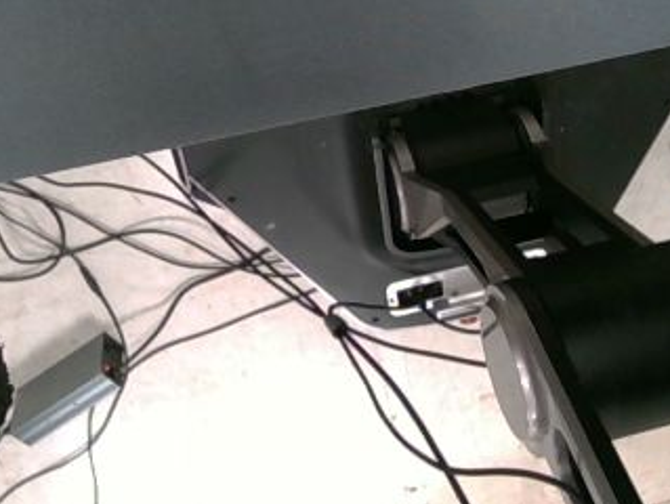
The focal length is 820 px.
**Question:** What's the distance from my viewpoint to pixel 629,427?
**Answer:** Close to 0.46 metres.

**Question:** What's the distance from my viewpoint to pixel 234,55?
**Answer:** Close to 0.22 metres.

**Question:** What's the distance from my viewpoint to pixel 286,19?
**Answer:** Close to 0.21 metres.

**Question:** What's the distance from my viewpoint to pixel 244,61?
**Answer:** Close to 0.22 metres.

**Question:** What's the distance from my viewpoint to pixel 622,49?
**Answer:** Close to 0.24 metres.

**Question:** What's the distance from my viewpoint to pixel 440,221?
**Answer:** Close to 0.86 metres.

